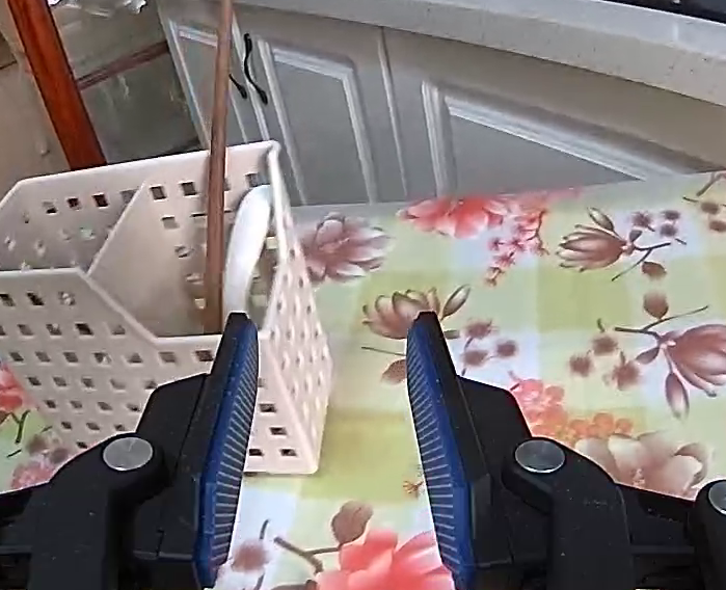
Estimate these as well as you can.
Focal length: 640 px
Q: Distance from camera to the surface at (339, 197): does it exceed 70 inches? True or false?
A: False
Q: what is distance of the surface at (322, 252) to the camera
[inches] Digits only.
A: 18.2
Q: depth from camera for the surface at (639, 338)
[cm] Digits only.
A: 34.6
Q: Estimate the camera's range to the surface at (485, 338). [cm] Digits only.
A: 37.4
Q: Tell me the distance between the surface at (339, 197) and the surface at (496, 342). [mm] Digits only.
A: 721
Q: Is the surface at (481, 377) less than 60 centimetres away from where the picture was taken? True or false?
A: True
